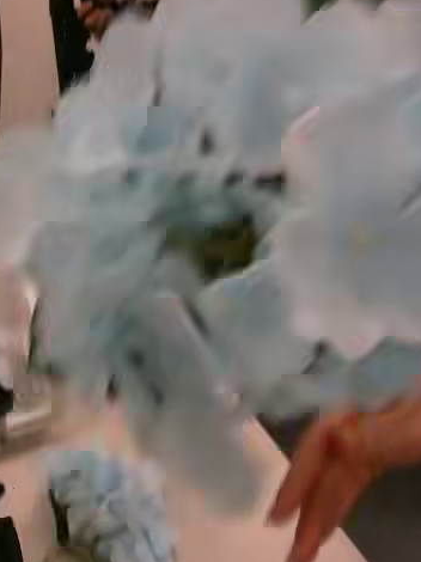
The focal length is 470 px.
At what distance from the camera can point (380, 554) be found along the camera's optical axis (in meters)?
1.15

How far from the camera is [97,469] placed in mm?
420

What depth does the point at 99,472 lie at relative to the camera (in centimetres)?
41.8

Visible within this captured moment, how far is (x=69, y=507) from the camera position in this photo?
0.42 meters

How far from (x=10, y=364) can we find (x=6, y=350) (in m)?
0.03

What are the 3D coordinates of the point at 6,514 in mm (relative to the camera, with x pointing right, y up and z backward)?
(-209, -240, -472)

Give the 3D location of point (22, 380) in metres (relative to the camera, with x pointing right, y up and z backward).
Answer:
(-0.251, -0.134, -0.624)

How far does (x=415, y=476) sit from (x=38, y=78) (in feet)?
6.77

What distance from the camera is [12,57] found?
194.6cm

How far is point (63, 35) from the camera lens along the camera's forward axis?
0.90 metres

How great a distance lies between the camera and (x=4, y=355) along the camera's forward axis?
0.65 m

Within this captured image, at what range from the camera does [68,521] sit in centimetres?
41.7

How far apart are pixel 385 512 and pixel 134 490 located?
3.545 ft

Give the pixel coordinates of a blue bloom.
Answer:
(237, 191)
